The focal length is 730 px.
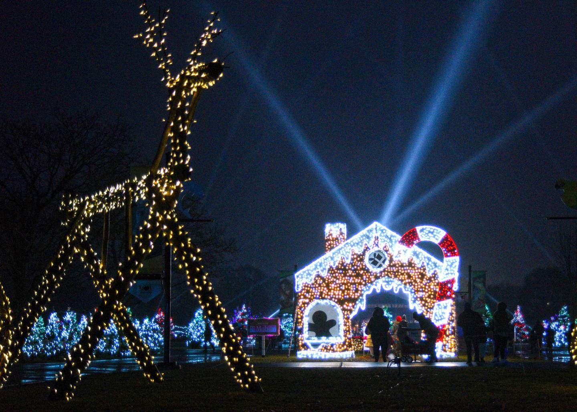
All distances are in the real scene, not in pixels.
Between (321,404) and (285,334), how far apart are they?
33.4m

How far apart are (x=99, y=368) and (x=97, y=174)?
12046 millimetres

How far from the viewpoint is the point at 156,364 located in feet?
63.3

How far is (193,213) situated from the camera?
119 feet

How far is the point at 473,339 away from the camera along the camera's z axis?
65.3 ft

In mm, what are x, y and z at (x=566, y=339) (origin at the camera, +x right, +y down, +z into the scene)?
(13086, 6293, 34469)

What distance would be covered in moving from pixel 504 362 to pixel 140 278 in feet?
30.8

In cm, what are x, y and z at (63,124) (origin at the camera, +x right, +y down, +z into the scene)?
(-891, -324, 2908)

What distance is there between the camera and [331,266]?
25.1 meters

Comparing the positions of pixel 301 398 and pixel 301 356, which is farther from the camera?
pixel 301 356

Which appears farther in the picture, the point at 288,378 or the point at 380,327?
the point at 380,327

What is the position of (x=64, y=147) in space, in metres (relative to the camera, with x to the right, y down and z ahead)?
(-8.90, -2.31, 29.16)

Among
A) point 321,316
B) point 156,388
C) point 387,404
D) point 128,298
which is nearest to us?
point 387,404

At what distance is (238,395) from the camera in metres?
10.5

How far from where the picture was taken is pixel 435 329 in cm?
2072

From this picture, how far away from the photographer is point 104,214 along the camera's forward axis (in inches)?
524

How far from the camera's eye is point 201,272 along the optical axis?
10.9 metres

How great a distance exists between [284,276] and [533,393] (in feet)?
60.2

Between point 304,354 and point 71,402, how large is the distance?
15460 mm

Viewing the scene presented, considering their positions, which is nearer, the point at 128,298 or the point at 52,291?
the point at 52,291

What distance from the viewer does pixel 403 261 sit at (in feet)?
80.6

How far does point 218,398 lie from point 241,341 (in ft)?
85.6

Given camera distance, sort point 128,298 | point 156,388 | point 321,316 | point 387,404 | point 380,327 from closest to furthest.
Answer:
1. point 387,404
2. point 156,388
3. point 380,327
4. point 321,316
5. point 128,298
